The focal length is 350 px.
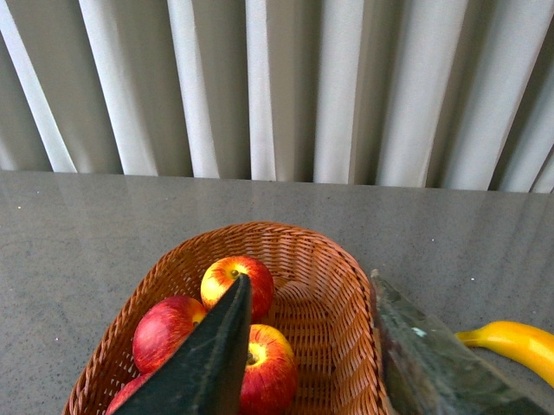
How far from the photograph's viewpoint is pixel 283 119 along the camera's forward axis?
24.41 inches

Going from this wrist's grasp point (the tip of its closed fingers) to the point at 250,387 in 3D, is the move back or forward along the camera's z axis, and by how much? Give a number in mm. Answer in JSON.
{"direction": "forward", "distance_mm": 146}

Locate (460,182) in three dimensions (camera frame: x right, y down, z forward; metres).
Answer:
(0.359, -0.058, 0.667)

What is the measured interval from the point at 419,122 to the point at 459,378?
60.0 cm

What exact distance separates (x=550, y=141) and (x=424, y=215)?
0.257 m

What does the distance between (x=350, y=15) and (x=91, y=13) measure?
0.398 m

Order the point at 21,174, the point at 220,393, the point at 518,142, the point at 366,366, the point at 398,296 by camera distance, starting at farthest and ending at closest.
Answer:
the point at 21,174 → the point at 518,142 → the point at 366,366 → the point at 398,296 → the point at 220,393

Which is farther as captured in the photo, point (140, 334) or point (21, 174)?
point (21, 174)

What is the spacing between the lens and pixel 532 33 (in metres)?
0.498

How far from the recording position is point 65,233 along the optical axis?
0.556 metres

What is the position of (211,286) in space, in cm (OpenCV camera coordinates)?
(-6.2, 7.1, 33.0)

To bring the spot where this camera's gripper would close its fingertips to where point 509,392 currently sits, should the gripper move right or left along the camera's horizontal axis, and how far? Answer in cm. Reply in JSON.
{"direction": "right", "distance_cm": 3.3}

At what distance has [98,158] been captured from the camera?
0.731 meters

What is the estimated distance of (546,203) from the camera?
623 mm

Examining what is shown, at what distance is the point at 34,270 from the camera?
478 millimetres

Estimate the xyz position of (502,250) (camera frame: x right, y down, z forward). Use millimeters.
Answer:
(334, 56, 505)

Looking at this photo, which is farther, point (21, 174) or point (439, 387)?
point (21, 174)

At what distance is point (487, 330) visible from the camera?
1.175ft

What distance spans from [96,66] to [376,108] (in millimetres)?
500

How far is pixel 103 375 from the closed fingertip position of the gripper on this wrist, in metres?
0.254

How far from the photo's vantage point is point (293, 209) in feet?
1.993

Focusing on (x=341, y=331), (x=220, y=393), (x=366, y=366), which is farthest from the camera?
(x=341, y=331)

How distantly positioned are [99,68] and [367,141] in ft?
1.631

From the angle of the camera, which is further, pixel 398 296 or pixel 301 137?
pixel 301 137

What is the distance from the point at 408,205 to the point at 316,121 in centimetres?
22.7

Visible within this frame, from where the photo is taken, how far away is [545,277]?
1.492 feet

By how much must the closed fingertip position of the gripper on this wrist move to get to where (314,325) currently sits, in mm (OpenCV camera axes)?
(32, 99, 266)
